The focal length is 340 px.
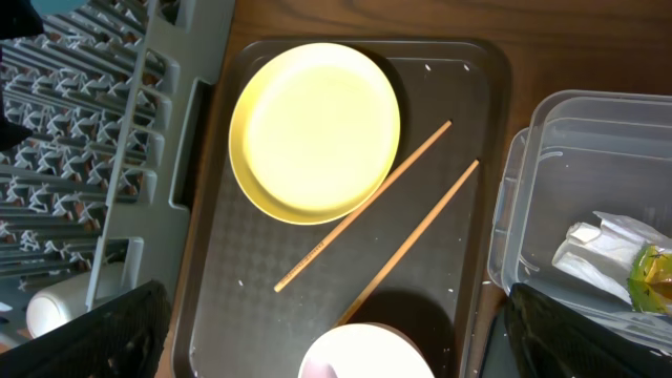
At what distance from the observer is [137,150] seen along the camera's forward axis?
0.35 metres

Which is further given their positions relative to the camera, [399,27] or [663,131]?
[399,27]

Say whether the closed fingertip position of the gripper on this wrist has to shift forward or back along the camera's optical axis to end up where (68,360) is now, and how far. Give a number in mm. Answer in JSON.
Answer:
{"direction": "back", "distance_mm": 33}

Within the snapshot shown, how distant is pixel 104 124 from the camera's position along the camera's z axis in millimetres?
446

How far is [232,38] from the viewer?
0.41 metres

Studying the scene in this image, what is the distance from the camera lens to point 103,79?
458mm

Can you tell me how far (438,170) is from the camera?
315 millimetres

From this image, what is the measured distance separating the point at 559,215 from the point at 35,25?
459 mm

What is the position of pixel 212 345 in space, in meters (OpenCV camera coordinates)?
(-0.134, 0.176, 0.377)

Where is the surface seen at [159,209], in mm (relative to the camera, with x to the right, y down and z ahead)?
(-186, 24, 364)

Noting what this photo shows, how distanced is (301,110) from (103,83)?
0.30 metres

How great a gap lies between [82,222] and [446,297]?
45.8cm

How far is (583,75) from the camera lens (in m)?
0.28

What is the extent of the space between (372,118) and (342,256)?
0.14 meters

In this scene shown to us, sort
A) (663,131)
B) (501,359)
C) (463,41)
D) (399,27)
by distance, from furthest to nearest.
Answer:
(399,27)
(463,41)
(501,359)
(663,131)

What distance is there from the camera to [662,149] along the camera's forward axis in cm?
25.2

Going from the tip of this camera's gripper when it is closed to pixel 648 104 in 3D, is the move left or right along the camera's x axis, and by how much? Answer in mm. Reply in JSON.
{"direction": "right", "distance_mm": 177}

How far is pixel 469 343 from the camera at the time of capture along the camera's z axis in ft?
0.95

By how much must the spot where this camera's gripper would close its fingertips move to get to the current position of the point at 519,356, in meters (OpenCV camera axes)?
(0.049, 0.010, -0.006)

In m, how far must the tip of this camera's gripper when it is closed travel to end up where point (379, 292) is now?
0.24

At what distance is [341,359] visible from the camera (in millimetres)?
317

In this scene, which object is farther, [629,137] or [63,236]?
[63,236]

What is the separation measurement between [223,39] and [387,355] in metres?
0.39

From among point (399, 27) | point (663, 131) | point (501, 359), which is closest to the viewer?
point (663, 131)

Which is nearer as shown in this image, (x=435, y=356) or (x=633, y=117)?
(x=633, y=117)

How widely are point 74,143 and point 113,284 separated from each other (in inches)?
9.09

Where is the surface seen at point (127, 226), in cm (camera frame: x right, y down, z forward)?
(-20.2, 3.8, 33.4)
